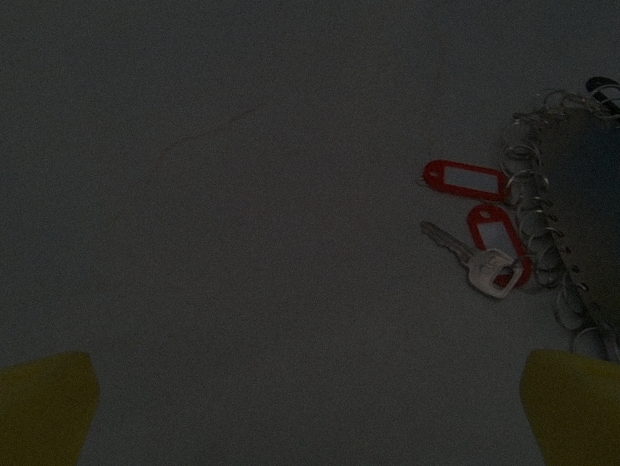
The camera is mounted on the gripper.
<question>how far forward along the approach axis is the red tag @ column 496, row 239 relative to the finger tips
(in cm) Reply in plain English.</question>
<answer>The approach-axis offset between the TCP and the red tag @ column 496, row 239 is 12.5 centimeters.</answer>
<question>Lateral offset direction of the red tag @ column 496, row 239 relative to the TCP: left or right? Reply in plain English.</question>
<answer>To grasp the red tag @ column 496, row 239, the jaws have to slide right.</answer>
